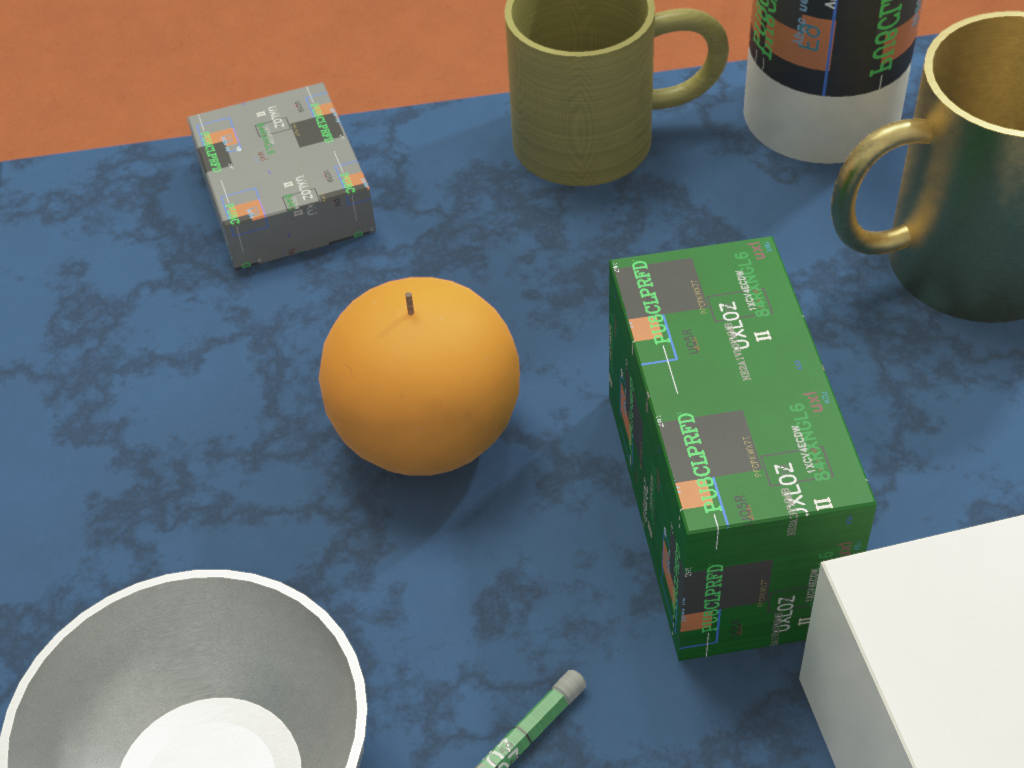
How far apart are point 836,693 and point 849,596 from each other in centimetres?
4.3

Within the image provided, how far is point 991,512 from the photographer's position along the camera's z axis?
23.61 inches

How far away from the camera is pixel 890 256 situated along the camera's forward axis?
68.9cm

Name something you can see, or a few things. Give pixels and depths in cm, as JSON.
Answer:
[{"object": "mug", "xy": [597, 91], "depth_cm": 68.9}]

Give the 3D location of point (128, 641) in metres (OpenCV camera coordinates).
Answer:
(-0.136, 0.091, 0.548)

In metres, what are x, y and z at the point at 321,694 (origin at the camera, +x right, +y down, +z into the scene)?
(-0.067, 0.109, 0.541)

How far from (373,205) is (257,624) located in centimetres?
24.8

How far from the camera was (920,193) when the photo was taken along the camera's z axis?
64.0 cm

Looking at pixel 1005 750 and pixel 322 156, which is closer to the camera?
pixel 1005 750

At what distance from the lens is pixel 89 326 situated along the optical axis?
0.687 meters

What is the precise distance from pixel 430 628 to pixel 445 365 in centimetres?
9.8

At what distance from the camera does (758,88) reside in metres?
0.727

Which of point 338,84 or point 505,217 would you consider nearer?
point 505,217

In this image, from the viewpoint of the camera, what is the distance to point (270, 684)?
1.816 ft

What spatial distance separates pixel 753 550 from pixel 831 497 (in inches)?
1.23

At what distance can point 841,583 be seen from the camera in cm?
49.3

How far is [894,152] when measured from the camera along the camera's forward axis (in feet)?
2.416

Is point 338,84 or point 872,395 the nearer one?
point 872,395
